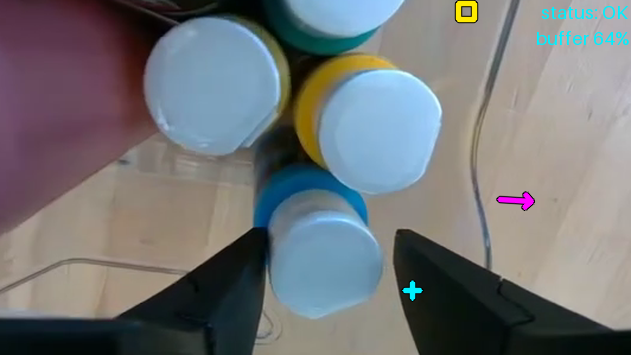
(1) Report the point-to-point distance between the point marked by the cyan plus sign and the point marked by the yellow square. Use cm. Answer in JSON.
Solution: {"value_cm": 14.0}
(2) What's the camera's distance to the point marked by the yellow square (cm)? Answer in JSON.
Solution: {"value_cm": 17.8}
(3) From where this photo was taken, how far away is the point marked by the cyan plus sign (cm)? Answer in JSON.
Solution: {"value_cm": 9.4}
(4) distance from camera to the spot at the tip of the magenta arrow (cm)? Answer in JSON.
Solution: {"value_cm": 21.1}
